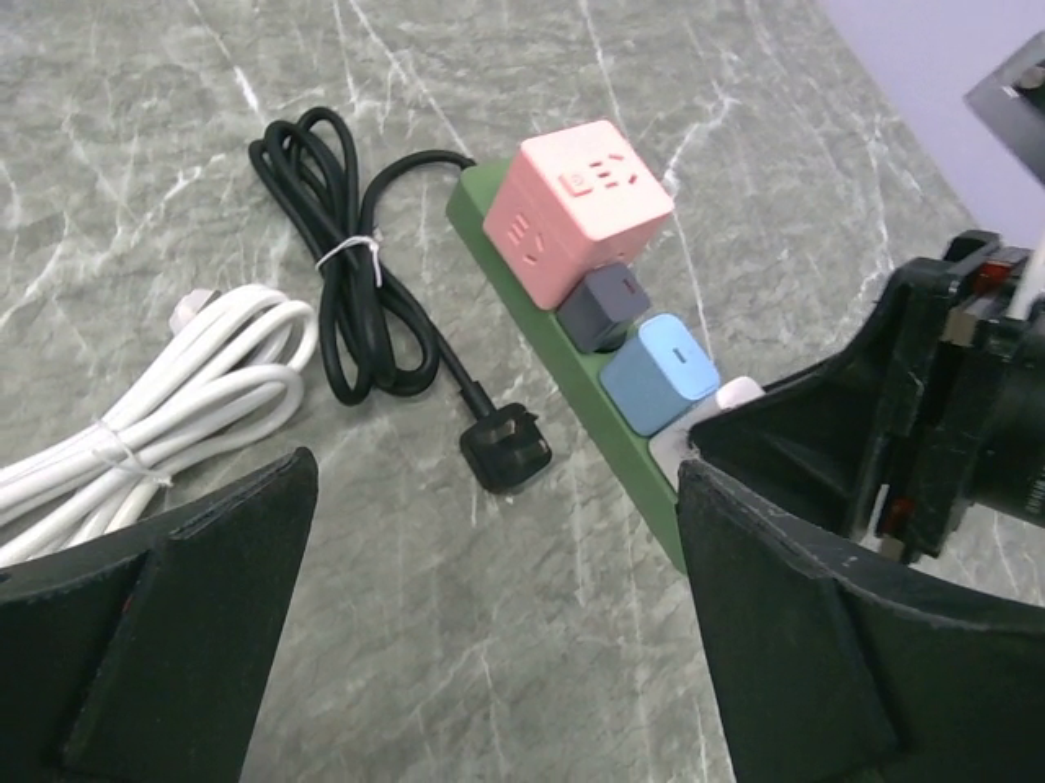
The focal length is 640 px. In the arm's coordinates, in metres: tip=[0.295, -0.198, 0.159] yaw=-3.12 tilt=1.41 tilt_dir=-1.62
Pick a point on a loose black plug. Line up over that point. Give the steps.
Loose black plug: pixel (508, 446)
Going straight down, the gripper lands at: (374, 595)
Gap right in the picture: about 0.048 m
Gap up in the picture: about 0.068 m
Picture right, in the arm's axes = (cos(yaw), sin(yaw)) = (cos(-3.12), sin(-3.12)) = (-1.000, -0.022)
Picture up, in the arm's axes = (-sin(yaw), cos(yaw)) = (0.022, -1.000)
Move = gap right * picture right + gap up * picture up = 0.048 * (-1.000, -0.022) + 0.068 * (0.022, -1.000) = (-0.047, -0.069) m
Target = tip + move = (0.295, -0.198) + (-0.047, -0.069) = (0.248, -0.267) m
Distance to move = sqrt((-0.047)^2 + (-0.069)^2) = 0.083 m
Lined up already (within 0.02 m)? 0.083 >= 0.02, so no
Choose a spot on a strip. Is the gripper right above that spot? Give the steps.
Strip: pixel (575, 380)
Going straight down, the gripper lands at: (374, 595)
Gap right in the picture: about 0.086 m
Gap up in the picture: about 0.114 m
Picture right, in the arm's axes = (cos(yaw), sin(yaw)) = (cos(-3.12), sin(-3.12)) = (-1.000, -0.022)
Picture up, in the arm's axes = (-sin(yaw), cos(yaw)) = (0.022, -1.000)
Move = gap right * picture right + gap up * picture up = 0.086 * (-1.000, -0.022) + 0.114 * (0.022, -1.000) = (-0.083, -0.116) m
Target = tip + move = (0.295, -0.198) + (-0.083, -0.116) = (0.212, -0.314) m
Distance to move = sqrt((-0.083)^2 + (-0.116)^2) = 0.143 m
Lined up (within 0.02 m)? 0.143 >= 0.02, so no
